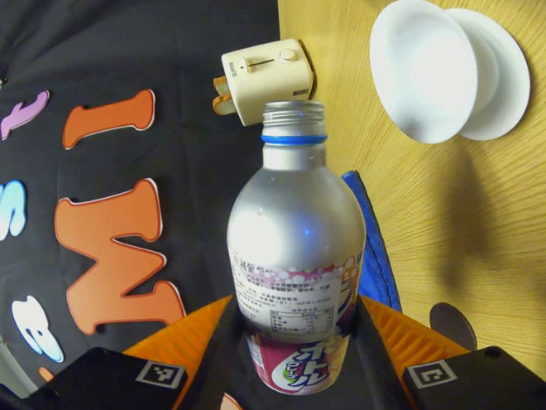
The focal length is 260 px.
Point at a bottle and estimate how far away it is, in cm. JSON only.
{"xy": [296, 220], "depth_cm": 9.1}
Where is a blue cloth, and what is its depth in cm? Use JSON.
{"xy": [377, 287], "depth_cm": 35.1}
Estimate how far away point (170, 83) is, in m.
0.503
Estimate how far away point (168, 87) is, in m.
0.504
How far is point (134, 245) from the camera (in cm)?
46.9
